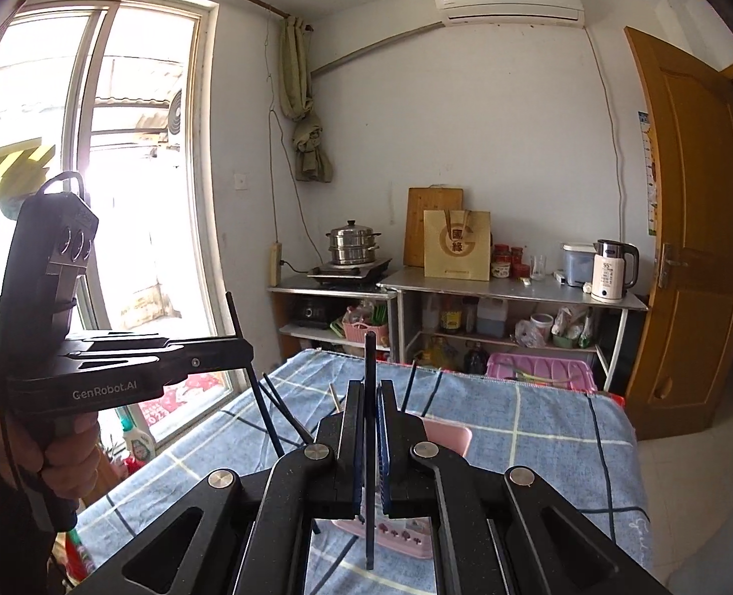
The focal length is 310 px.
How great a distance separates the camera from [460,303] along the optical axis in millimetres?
1556

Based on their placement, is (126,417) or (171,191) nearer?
(126,417)

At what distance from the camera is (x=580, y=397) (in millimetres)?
481

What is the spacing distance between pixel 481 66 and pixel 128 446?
2506 mm

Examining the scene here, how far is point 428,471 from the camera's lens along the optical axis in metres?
0.07

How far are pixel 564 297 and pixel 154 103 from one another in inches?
139.74

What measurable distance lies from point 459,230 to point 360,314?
613 millimetres

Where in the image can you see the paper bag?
[456, 250]

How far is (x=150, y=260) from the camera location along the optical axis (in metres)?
3.24

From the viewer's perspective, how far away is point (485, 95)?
129.3cm

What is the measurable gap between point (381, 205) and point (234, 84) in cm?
108.6

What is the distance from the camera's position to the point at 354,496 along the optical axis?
0.07m

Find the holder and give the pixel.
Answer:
(449, 440)

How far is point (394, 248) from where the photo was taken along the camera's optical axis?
69.17 inches

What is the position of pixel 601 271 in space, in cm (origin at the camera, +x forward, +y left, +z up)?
(93.8, -90.9, 11.4)

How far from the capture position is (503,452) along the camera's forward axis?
398mm

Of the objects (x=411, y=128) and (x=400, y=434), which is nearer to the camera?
(x=400, y=434)

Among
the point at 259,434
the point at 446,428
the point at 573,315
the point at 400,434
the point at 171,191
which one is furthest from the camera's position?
the point at 171,191

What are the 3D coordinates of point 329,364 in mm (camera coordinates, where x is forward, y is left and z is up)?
(713, 87, -159)
